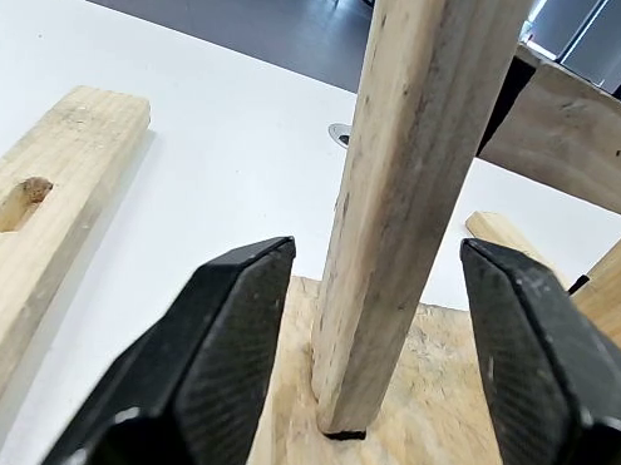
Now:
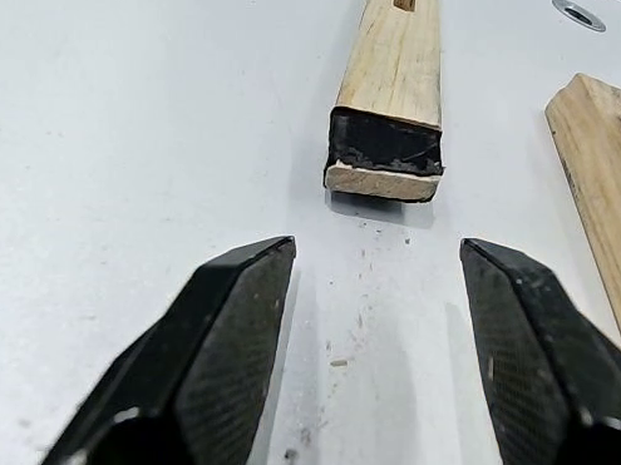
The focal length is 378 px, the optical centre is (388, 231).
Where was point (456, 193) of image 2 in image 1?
out of view
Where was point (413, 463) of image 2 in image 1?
out of view
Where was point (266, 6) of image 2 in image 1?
out of view
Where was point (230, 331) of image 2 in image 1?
on the gripper
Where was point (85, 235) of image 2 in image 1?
out of view
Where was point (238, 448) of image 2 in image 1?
on the gripper
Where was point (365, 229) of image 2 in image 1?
out of view
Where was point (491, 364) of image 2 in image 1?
on the gripper
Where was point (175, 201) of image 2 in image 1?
out of view
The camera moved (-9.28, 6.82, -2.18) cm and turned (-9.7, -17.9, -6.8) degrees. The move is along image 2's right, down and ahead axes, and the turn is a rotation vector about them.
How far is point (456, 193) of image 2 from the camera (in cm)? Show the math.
Match in image 1: out of view, so can't triangulate
Depth ~ 15.1 cm
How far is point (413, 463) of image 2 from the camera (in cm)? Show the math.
Match in image 1: out of view, so can't triangulate
Depth ~ 8.8 cm
